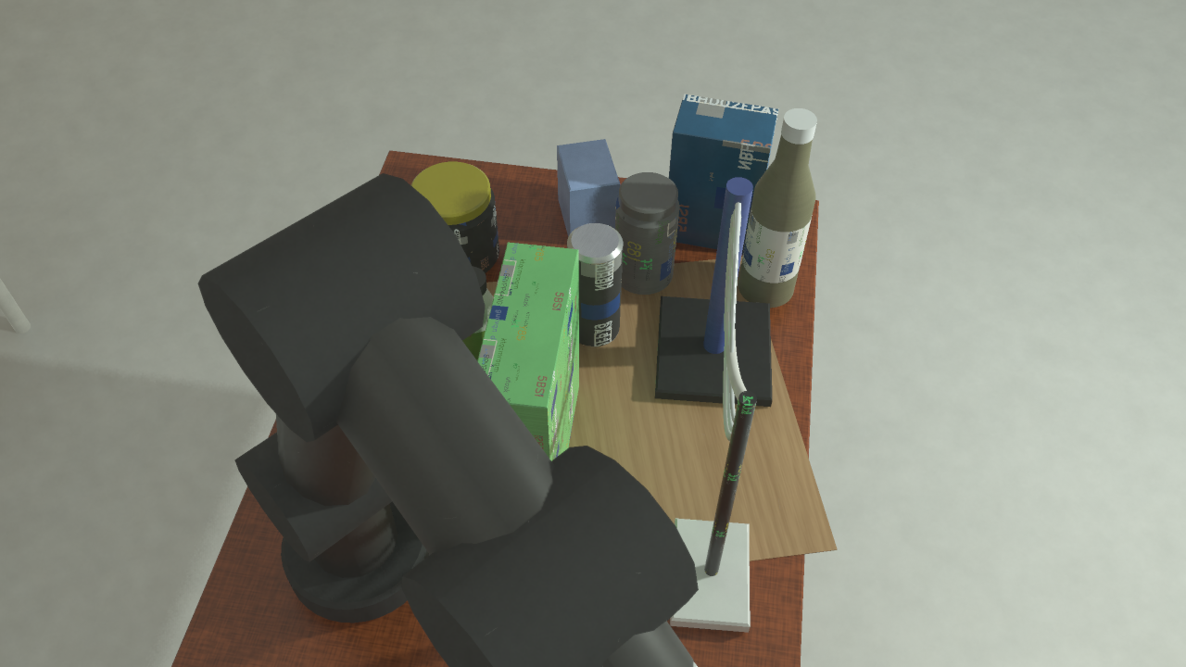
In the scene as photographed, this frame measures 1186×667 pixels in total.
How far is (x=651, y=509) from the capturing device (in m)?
0.481

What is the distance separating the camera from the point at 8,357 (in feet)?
6.289

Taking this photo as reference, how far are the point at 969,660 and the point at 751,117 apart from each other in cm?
96.1

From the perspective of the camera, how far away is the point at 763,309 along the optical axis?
43.00 inches

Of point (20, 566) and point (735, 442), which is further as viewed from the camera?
point (20, 566)

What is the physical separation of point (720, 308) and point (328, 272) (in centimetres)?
57.0

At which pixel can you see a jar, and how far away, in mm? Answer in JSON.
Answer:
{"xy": [647, 231], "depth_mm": 1040}

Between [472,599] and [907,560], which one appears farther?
[907,560]

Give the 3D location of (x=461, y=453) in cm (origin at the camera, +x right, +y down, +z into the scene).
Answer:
(-6.0, 5.5, 48.0)

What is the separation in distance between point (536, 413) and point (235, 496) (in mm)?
1110

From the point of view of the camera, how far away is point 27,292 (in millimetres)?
2014

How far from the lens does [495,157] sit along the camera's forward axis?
89.06 inches

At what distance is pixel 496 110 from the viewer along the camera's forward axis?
235.8 centimetres

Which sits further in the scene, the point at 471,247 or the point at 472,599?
the point at 471,247

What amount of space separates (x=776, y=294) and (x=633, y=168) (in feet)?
3.914

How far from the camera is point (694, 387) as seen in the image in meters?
1.029

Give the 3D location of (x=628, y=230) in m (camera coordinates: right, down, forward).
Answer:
(0.036, -0.103, 1.049)

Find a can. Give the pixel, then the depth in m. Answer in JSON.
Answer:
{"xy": [598, 282], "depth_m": 0.996}

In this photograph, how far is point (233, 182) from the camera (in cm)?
220.6
